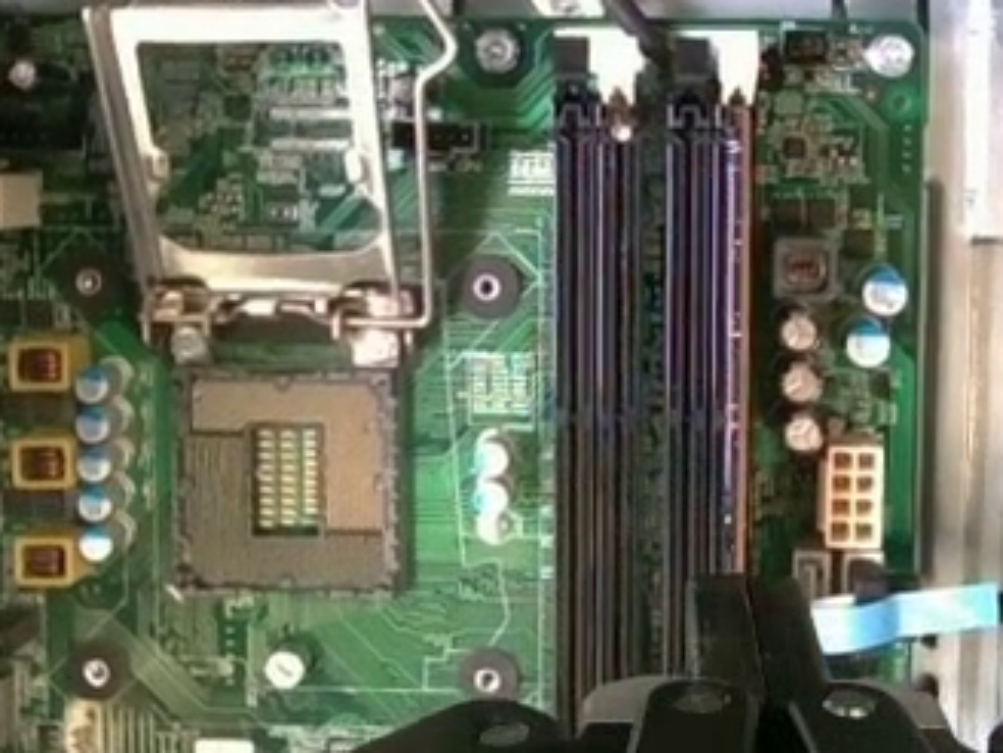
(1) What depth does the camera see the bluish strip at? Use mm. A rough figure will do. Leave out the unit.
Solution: 218
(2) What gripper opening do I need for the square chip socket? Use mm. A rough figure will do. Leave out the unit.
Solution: 40
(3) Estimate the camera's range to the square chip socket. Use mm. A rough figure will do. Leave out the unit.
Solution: 226
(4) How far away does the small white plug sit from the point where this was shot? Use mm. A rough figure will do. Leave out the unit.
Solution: 216
